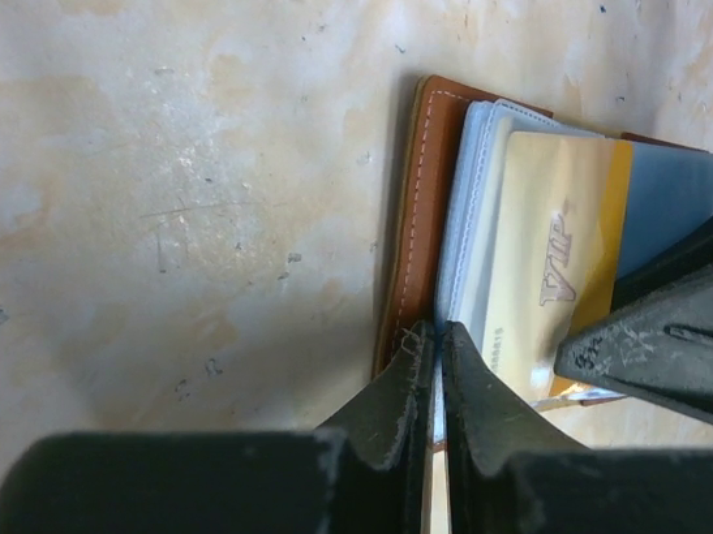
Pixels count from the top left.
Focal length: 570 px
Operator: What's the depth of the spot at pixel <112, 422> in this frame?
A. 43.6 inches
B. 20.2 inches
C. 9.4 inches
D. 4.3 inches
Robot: D
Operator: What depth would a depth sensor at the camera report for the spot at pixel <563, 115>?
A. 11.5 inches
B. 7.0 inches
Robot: B
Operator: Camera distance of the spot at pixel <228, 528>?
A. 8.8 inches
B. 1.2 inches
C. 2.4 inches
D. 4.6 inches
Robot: B
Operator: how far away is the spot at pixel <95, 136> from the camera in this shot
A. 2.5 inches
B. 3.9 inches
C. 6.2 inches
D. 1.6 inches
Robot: B
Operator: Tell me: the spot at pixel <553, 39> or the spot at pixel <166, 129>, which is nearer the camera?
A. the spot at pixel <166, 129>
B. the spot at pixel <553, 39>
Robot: A
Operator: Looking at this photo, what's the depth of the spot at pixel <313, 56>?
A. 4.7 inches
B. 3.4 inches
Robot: A
